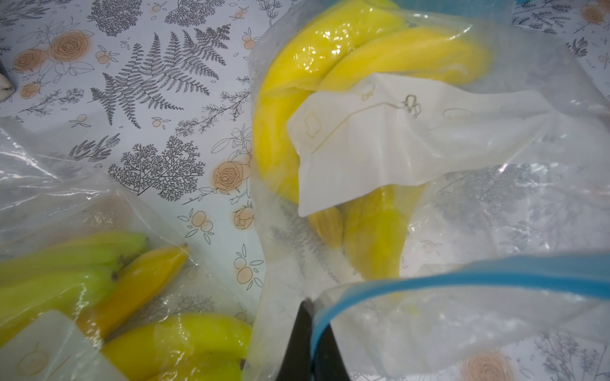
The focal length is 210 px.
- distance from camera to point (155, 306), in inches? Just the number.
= 6.6
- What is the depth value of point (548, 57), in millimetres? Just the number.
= 242
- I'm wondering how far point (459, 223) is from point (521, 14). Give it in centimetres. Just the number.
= 26.7
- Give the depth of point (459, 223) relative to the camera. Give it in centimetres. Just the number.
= 19.1
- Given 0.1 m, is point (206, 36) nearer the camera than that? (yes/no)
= No
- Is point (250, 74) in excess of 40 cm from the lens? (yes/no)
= No
